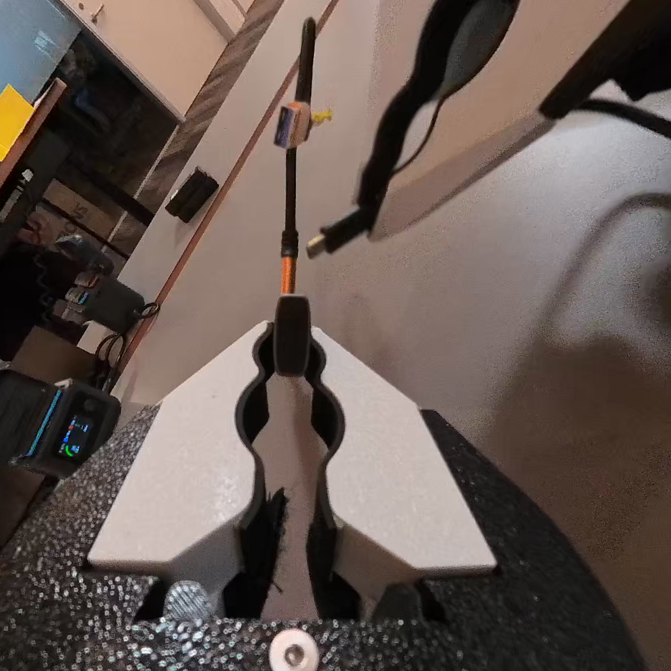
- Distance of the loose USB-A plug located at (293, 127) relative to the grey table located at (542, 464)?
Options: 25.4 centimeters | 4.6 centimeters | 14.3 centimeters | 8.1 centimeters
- 14.3 centimeters
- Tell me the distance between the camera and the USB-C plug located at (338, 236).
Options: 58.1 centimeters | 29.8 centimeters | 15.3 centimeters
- 15.3 centimeters
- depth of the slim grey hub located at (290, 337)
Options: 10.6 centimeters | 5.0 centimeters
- 10.6 centimeters
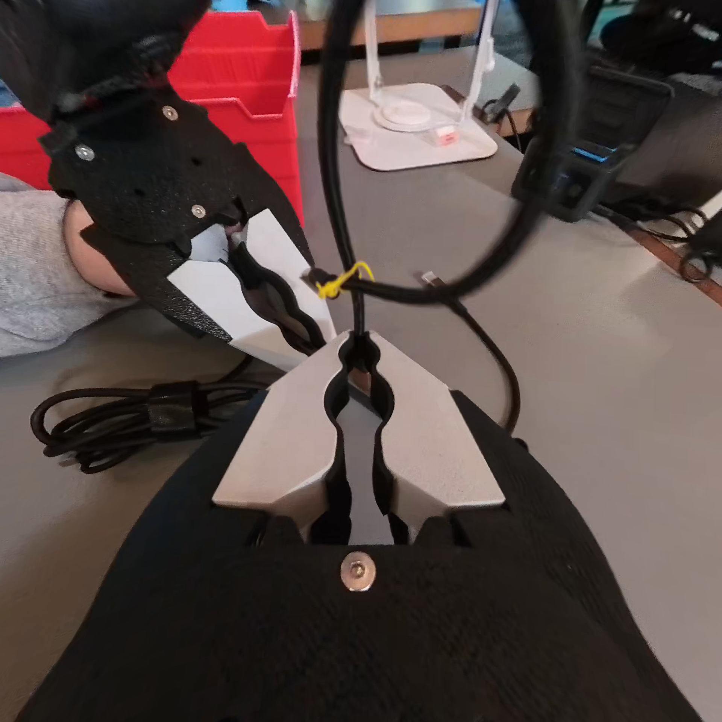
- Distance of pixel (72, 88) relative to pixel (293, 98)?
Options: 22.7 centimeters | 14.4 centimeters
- 14.4 centimeters
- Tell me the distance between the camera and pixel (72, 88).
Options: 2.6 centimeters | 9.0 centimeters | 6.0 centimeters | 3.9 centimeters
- 9.0 centimeters
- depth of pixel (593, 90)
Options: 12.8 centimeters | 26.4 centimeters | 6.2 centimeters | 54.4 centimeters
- 26.4 centimeters
